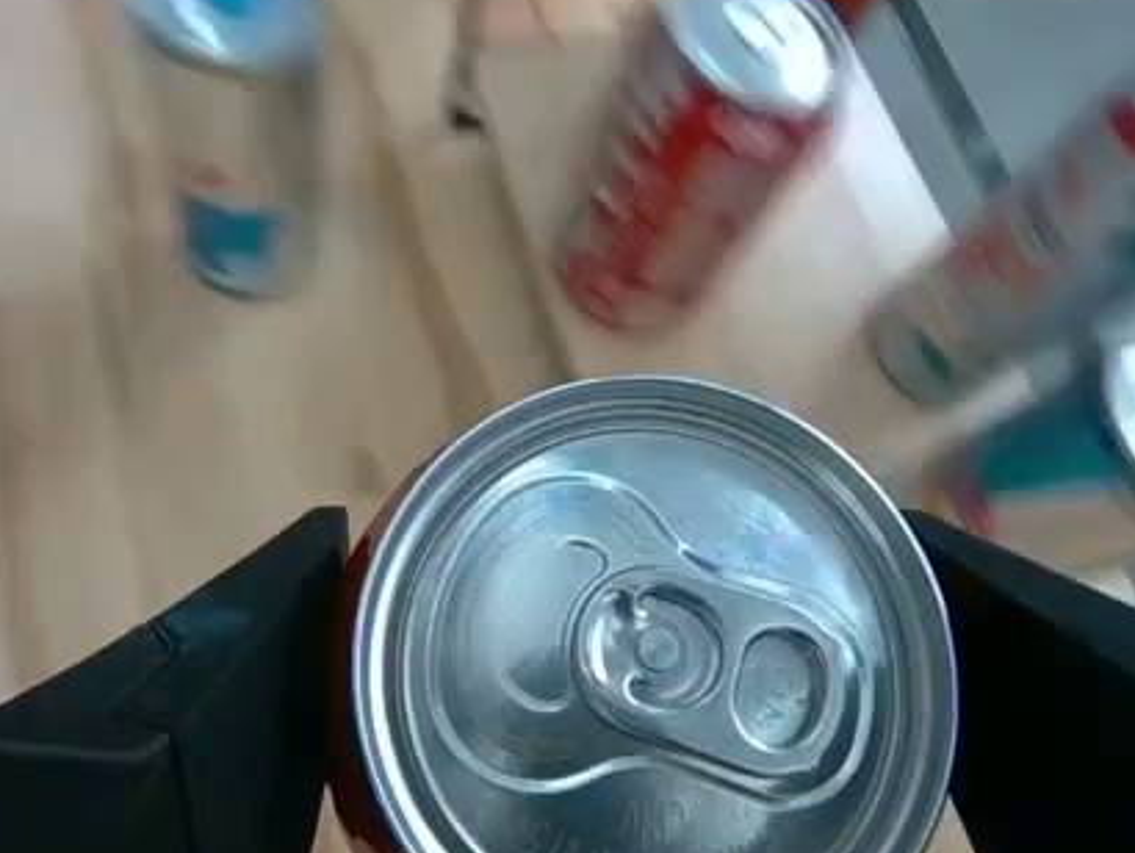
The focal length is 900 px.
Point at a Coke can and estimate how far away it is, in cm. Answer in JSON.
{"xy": [729, 90], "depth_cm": 23.5}
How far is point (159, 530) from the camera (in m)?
0.317
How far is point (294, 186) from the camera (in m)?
0.303
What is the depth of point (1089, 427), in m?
0.215
